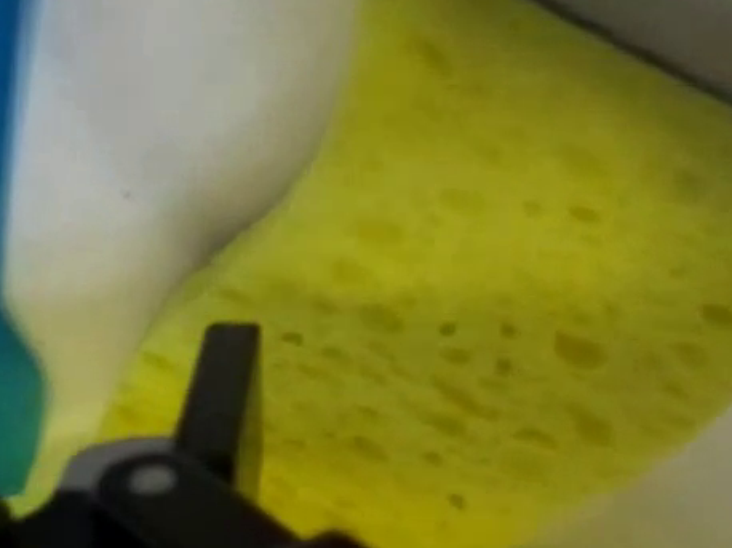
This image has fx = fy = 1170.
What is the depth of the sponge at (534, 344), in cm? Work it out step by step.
True span ≈ 6.9 cm
Edge pixels: (286, 197), (693, 439)
Apparent span = √((693 − 286)² + (439 − 197)²) = 474 px
Distance from the camera = focal length × true span / apparent span = 1170 × 6.9 / 474 = 17.0 cm
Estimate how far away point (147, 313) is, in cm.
21.2
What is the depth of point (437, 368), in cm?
17.5
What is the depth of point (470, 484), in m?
0.19
